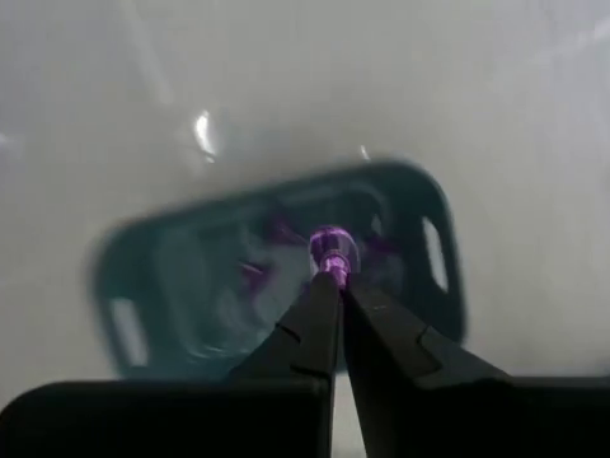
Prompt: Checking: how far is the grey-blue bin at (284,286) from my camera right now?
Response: 9.2 inches.

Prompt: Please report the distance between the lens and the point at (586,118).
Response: 9.0 inches.

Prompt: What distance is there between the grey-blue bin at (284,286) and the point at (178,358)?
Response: 2.9 inches.

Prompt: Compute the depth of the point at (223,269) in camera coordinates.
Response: 9.1 inches.

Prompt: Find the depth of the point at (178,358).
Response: 9.3 inches.

